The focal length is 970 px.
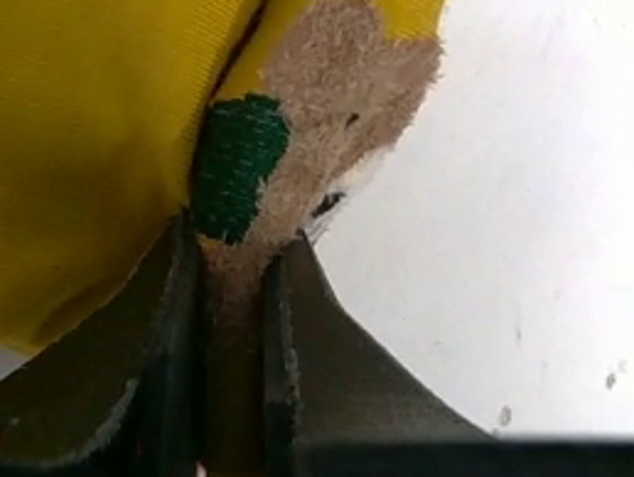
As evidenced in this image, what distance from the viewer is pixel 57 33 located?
0.12 m

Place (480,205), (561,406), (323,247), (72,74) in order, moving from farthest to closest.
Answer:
1. (561,406)
2. (480,205)
3. (323,247)
4. (72,74)

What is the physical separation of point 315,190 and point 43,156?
0.04 meters

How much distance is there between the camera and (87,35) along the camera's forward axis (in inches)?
4.89

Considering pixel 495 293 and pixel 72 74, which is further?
pixel 495 293

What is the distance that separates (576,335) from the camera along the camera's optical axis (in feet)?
0.77

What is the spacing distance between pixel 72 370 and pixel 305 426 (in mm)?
25

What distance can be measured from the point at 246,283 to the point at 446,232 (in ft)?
0.26

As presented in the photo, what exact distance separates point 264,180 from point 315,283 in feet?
0.06

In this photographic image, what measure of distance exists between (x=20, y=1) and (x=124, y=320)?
4.6 centimetres

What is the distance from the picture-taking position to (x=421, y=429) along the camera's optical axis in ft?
0.26

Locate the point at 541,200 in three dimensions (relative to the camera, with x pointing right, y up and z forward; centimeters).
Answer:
(5.0, 0.9, 21.5)

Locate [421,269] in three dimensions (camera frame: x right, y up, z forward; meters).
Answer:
(0.021, -0.006, 0.196)

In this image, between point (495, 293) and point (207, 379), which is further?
point (495, 293)

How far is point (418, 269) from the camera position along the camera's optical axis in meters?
0.20

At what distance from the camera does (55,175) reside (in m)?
0.13

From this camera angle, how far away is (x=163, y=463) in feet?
0.32

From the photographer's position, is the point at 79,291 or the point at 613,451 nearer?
the point at 613,451

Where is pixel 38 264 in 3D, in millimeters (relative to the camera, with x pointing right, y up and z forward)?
(-38, -3, 131)

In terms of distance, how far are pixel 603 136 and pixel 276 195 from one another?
0.12 m

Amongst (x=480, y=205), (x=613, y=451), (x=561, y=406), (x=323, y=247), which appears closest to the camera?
(x=613, y=451)

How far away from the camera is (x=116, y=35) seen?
0.13 m

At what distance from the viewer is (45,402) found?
8.1 centimetres
